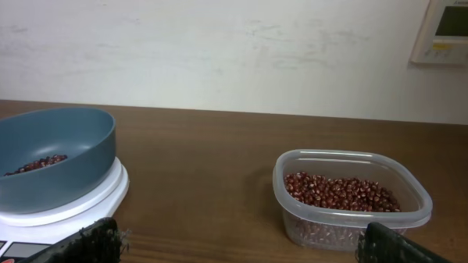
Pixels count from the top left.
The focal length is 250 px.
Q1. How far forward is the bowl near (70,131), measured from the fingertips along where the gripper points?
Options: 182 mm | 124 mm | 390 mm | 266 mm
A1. 266 mm

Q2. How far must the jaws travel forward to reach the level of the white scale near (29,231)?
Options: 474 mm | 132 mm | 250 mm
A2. 132 mm

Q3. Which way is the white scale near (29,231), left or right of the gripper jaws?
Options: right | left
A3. left

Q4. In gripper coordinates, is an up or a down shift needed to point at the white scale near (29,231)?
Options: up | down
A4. down

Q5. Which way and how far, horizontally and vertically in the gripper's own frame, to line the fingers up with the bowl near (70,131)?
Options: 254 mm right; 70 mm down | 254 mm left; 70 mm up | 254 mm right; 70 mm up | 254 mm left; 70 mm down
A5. 254 mm left; 70 mm down

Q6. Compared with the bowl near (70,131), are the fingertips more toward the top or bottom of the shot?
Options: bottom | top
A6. bottom

